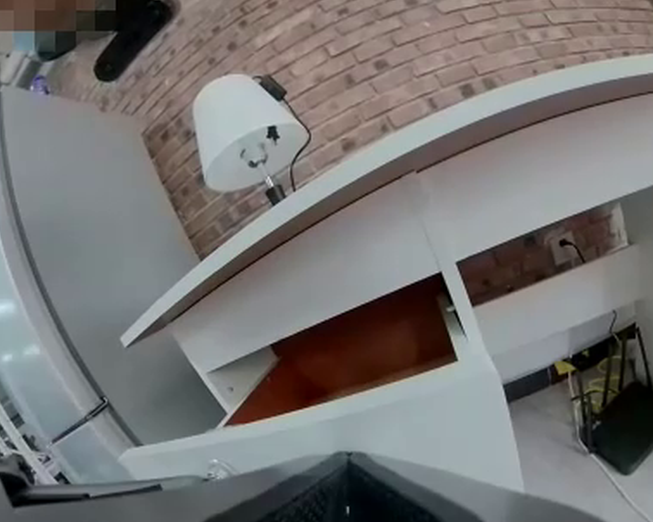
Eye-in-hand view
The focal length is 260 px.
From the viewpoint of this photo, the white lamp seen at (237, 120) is 437 mm away.
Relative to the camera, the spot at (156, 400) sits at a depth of 458 mm.
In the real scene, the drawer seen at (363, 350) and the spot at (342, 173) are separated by 269 mm, point to point.
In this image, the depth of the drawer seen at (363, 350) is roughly 349 mm.
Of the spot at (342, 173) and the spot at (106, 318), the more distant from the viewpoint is the spot at (106, 318).
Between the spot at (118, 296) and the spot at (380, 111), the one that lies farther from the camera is the spot at (380, 111).
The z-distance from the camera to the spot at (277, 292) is 244 mm.
